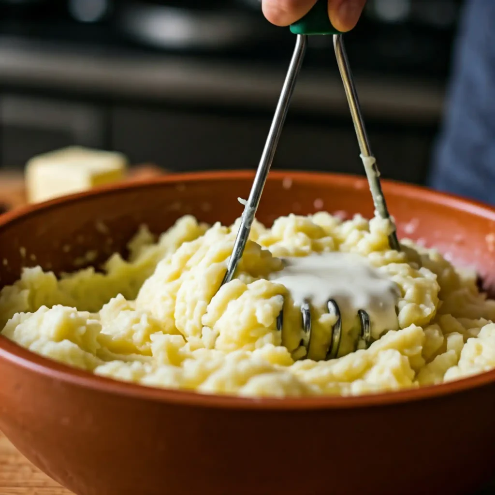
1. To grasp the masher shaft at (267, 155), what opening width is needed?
0.2 inches.
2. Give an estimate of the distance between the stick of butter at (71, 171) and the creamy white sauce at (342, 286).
15.5 inches.
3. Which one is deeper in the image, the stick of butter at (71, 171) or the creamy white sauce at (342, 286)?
The stick of butter.
